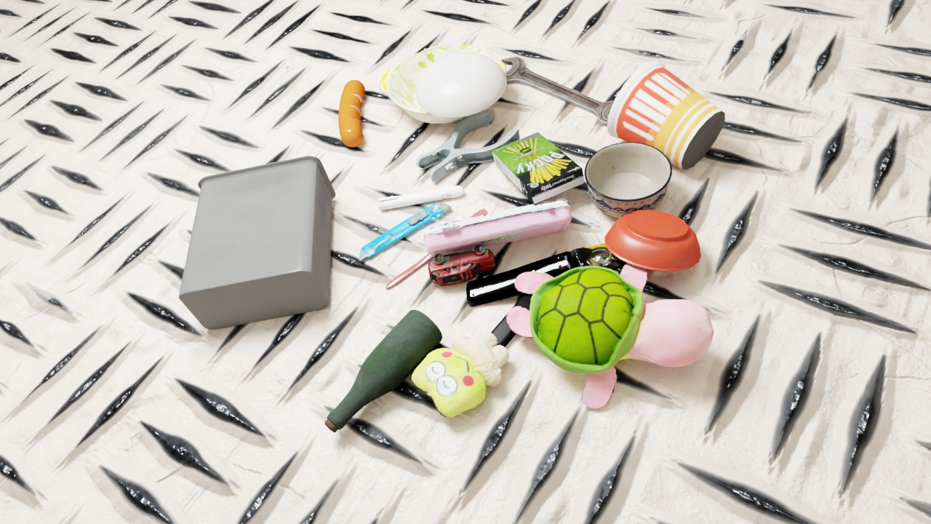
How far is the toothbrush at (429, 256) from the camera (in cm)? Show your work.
Edges: (386, 289), (486, 210)
Actual size across the line of sight ≈ 18.1 cm
Size in the image = √((486 - 386)² + (289 - 210)²) = 127 px
Focal length ≈ 670 px
Distance = focal length · actual size / size in the image = 670 · 18.1 / 127 = 95.5 cm
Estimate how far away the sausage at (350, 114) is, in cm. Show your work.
Edges: (352, 80), (350, 147)
Actual size across the line of sight ≈ 11.8 cm
Size in the image = √((352 - 350)² + (147 - 80)²) = 67 px
Distance = focal length · actual size / size in the image = 670 · 11.8 / 67 = 118.0 cm
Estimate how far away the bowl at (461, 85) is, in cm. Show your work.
Edges: (415, 84), (507, 84)
Actual size across the line of sight ≈ 14.6 cm
Size in the image = 507 - 415 = 92 px
Distance = focal length · actual size / size in the image = 670 · 14.6 / 92 = 106.3 cm
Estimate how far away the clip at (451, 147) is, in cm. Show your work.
Edges: (423, 168), (493, 110)
Actual size across the line of sight ≈ 14.3 cm
Size in the image = √((493 - 423)² + (168 - 110)²) = 91 px
Distance = focal length · actual size / size in the image = 670 · 14.3 / 91 = 105.3 cm
